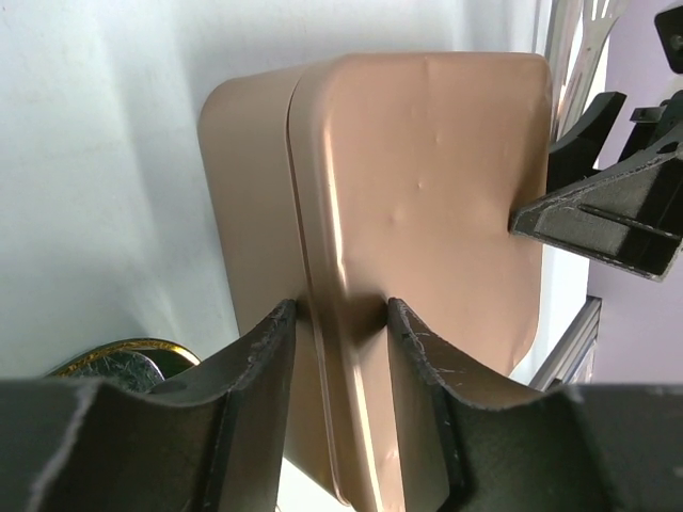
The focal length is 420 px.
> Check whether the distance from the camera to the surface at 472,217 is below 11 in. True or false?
true
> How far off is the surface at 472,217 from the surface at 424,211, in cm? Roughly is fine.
approx. 4 cm
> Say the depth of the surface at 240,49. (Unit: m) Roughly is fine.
approx. 0.16 m
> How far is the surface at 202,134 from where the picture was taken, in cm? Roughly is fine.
approx. 15 cm
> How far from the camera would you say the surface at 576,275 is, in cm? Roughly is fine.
approx. 59 cm
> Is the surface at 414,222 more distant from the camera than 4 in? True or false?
true
